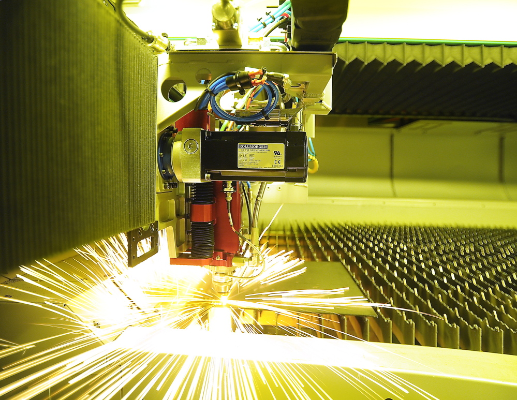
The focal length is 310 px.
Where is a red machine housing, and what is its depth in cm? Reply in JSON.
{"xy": [213, 211], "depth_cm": 60.6}
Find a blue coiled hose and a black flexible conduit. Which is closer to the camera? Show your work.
Blue coiled hose: pixel (229, 117), depth ≈ 49.7 cm
Black flexible conduit: pixel (202, 227), depth ≈ 58.7 cm
Comparison: 49.7 < 58.7
Answer: blue coiled hose
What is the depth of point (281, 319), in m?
0.708
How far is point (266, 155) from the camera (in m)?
0.470
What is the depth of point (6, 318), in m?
0.486
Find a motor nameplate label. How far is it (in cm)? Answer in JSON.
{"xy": [261, 155], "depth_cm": 47.1}
